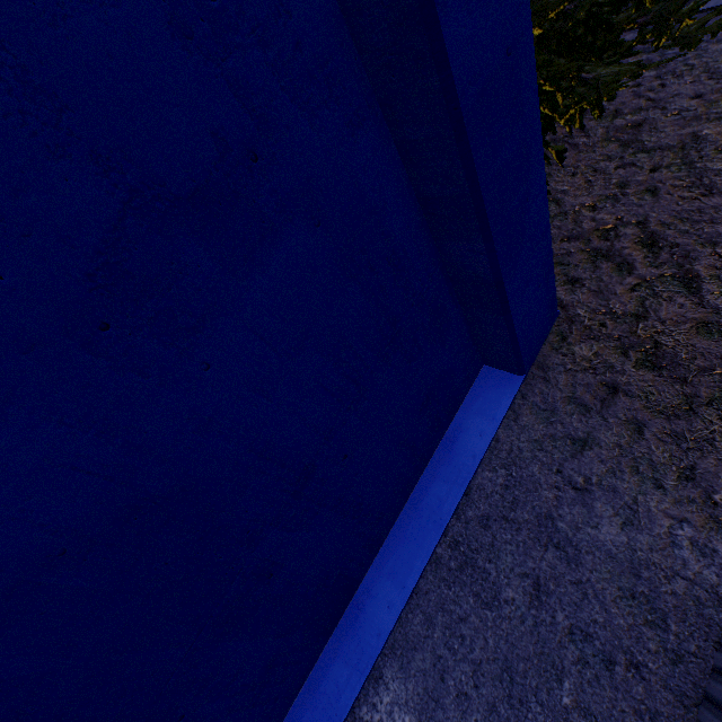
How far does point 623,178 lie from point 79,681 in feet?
24.2

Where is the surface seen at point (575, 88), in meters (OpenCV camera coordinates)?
(2.57, -3.26, 4.32)

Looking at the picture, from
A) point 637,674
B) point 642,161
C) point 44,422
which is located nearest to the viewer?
point 44,422

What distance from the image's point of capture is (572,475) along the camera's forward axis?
352 centimetres

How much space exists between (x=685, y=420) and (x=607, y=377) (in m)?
0.73

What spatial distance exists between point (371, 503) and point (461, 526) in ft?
3.32

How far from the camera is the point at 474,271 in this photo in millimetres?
3049

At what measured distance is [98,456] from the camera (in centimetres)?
165

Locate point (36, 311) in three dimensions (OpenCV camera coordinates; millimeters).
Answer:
(-1215, -184, 1353)

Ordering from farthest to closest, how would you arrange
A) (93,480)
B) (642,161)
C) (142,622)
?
(642,161) → (142,622) → (93,480)

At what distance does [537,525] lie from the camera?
3439 millimetres

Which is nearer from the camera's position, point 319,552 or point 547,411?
point 319,552

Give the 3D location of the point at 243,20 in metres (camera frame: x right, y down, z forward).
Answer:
(-0.51, -1.47, 1.56)

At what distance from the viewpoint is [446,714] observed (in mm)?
3049

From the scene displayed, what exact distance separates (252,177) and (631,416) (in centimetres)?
392

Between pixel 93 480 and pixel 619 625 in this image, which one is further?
pixel 619 625

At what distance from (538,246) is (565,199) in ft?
9.09

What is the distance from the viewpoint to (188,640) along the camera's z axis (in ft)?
7.73

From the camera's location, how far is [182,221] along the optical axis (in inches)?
63.6

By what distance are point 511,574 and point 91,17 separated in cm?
443

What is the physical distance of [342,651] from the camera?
361 centimetres

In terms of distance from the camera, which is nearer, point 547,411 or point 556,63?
point 547,411

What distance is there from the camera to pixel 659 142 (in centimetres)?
510
